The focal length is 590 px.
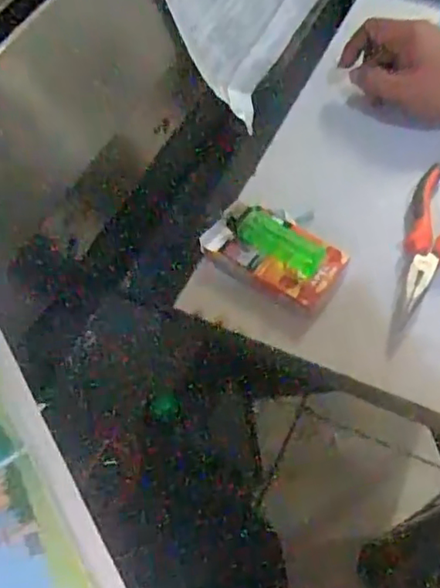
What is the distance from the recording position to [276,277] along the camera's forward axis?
0.422 m

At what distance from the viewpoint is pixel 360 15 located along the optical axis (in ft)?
1.966

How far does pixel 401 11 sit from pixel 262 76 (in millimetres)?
161

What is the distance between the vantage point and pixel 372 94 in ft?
1.684

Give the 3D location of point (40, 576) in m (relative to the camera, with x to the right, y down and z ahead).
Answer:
(-0.063, 0.100, 0.220)

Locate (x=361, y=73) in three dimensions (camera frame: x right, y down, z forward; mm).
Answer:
(127, -195, 509)

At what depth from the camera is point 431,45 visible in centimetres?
48.4

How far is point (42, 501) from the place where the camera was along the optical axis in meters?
0.234

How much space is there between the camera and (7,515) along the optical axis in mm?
232

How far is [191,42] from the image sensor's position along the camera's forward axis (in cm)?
53.4

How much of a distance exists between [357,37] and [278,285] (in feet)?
0.798

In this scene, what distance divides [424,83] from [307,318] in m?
0.246

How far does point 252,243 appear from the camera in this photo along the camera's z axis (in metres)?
0.433

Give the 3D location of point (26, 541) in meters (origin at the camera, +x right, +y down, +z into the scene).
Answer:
(-0.070, 0.090, 0.227)

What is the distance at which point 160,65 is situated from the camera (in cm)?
56.6
